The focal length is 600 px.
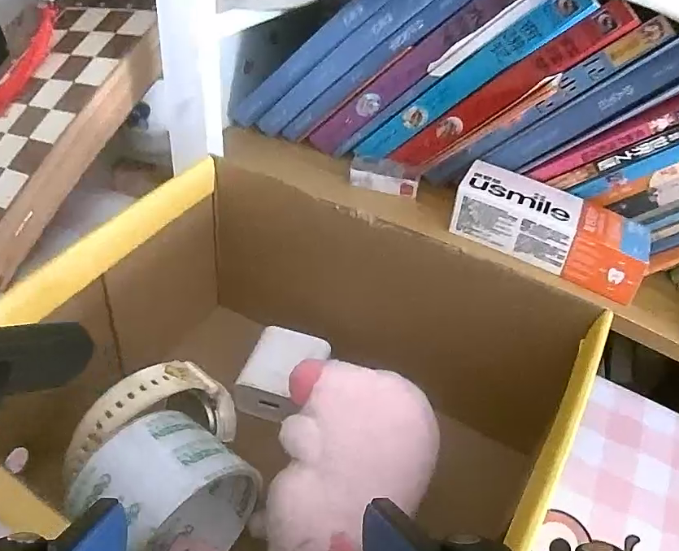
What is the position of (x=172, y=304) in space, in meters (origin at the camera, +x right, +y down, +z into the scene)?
(-0.102, 0.017, 0.365)

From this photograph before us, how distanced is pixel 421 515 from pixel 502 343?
0.331ft

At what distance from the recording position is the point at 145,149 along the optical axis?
0.573 m

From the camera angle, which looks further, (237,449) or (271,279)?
(271,279)

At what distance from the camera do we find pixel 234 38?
0.468 metres

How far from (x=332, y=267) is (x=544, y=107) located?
20.8cm

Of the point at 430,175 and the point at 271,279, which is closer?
the point at 271,279

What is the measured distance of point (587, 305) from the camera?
0.897 ft

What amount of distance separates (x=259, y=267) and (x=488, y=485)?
0.189 meters

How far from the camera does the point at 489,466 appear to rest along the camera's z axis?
333 millimetres

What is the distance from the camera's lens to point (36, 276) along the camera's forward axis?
0.829 ft

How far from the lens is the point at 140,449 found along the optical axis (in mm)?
227

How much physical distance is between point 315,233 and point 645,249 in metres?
0.238

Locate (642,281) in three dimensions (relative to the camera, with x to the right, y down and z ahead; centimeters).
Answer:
(23.5, -0.3, 42.9)

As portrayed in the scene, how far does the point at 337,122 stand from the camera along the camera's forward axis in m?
0.495

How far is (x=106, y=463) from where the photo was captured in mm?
224

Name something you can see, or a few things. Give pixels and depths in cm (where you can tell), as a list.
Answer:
- cream watch (148, 395): 26.1 cm
- white charger block (280, 362)
- pink plush toy (355, 456): 25.0 cm
- chessboard (50, 94): 44.5 cm
- open cardboard box (327, 265): 34.5 cm

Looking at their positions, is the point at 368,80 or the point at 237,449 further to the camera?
the point at 368,80
